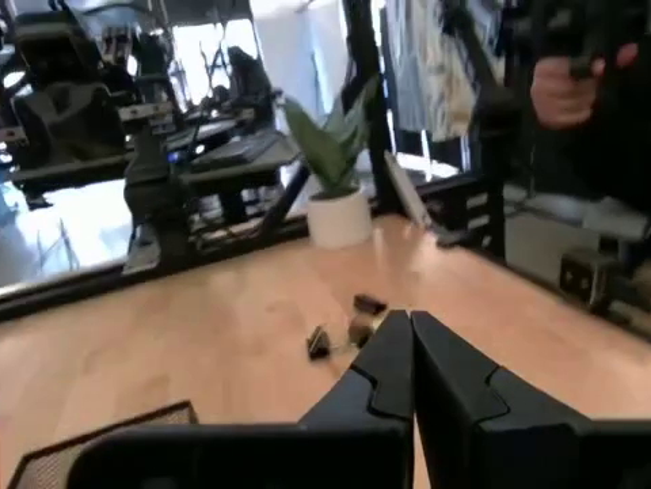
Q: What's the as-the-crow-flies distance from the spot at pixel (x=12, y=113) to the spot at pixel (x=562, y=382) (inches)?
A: About 19.8 in.
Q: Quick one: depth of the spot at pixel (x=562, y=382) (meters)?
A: About 0.306 m.
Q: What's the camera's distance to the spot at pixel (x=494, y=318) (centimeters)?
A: About 40.1 cm.
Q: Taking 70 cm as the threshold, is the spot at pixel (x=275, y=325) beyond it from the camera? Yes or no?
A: No.
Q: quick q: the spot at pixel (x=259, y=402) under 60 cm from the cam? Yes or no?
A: Yes.
